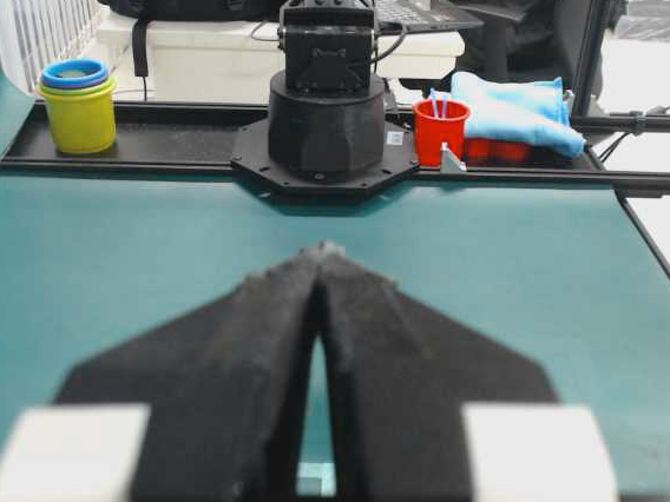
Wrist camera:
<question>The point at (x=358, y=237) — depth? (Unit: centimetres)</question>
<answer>68.9 cm.</answer>
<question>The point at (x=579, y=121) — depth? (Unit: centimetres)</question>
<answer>96.1 cm.</answer>
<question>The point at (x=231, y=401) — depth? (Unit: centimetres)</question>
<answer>6.4 cm.</answer>
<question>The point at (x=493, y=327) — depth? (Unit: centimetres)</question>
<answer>57.8 cm.</answer>
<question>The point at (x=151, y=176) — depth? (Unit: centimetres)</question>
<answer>78.7 cm.</answer>
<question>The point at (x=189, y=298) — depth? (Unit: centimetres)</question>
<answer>60.3 cm.</answer>
